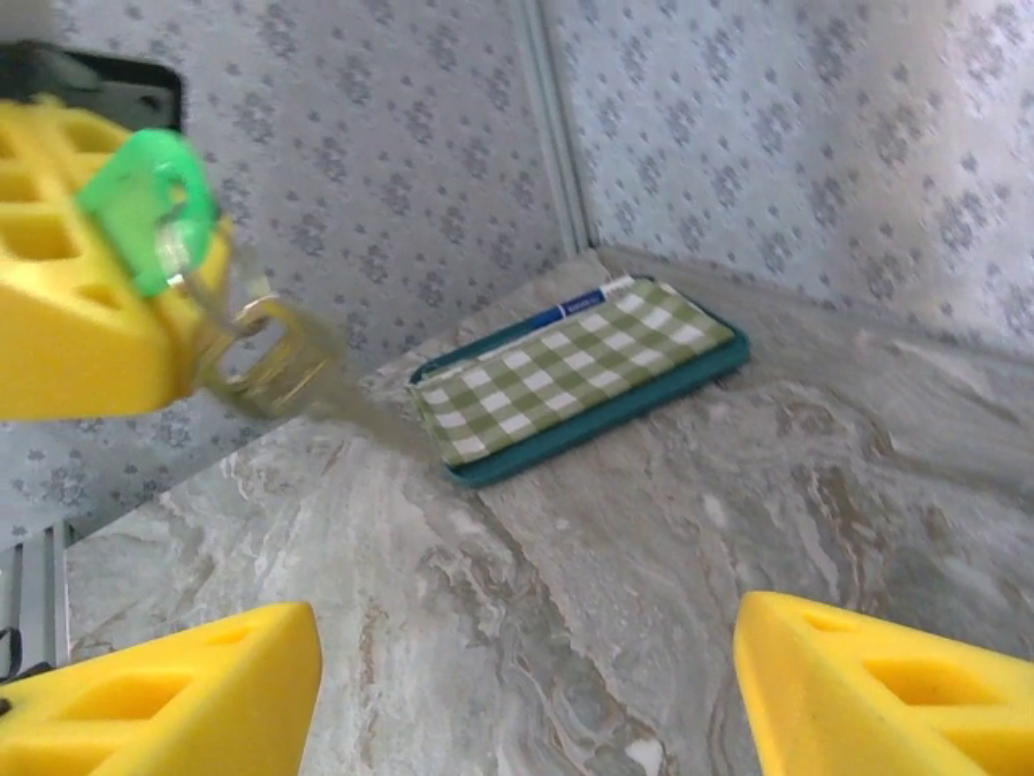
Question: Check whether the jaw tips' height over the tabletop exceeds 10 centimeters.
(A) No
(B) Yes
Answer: B

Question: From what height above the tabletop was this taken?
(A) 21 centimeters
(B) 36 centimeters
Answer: B

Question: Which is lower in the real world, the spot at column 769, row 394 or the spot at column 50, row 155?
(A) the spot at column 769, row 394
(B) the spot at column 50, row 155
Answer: A

